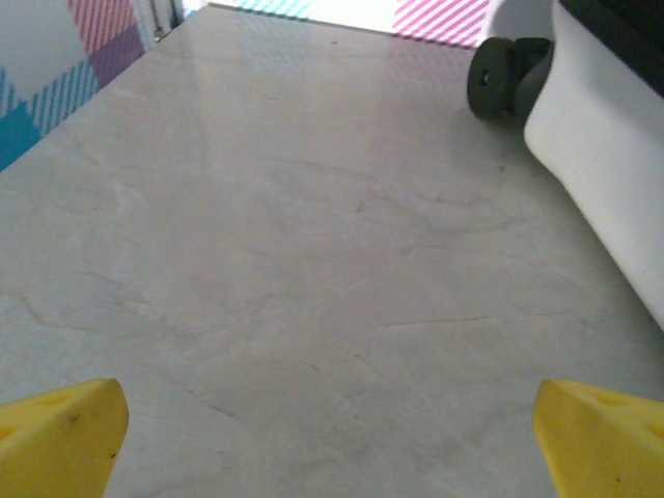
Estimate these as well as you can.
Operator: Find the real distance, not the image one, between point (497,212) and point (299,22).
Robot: 30.8 cm
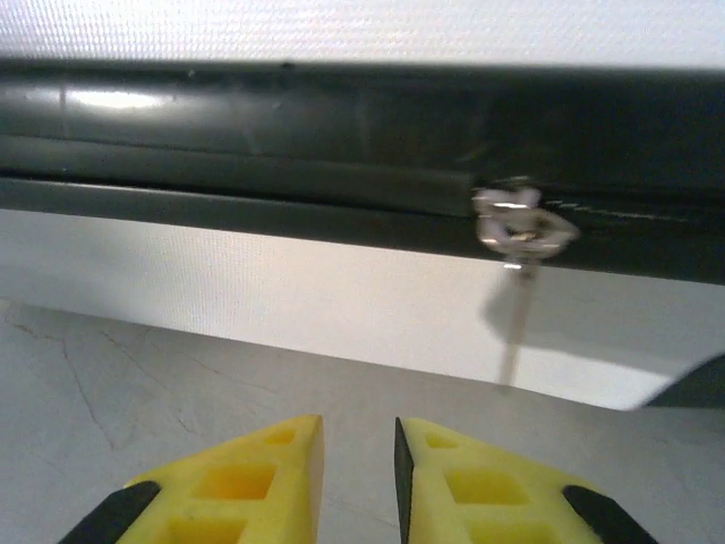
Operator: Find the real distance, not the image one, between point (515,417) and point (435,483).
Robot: 10.9 cm
